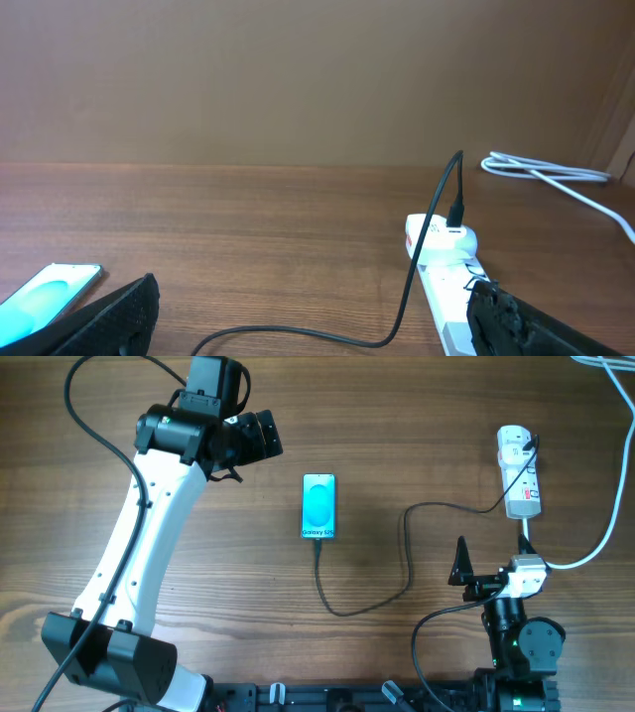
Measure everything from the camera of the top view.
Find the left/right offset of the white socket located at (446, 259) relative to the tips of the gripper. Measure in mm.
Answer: 137 right
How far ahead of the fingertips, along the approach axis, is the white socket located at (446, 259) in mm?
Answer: 197
